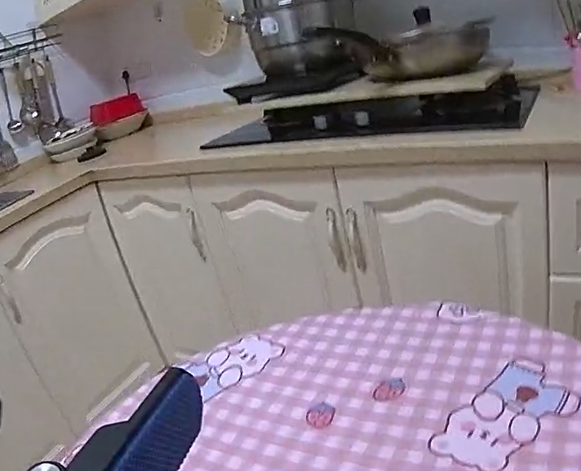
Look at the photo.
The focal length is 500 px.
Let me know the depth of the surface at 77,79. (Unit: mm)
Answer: 1924 millimeters
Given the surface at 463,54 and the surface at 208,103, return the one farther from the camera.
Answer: The surface at 208,103
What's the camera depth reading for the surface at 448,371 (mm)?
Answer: 438 millimeters
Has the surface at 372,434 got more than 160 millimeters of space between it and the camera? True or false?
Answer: True
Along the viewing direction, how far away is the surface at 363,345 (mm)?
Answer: 511 millimeters
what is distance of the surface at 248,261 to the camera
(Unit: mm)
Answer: 1208 millimeters
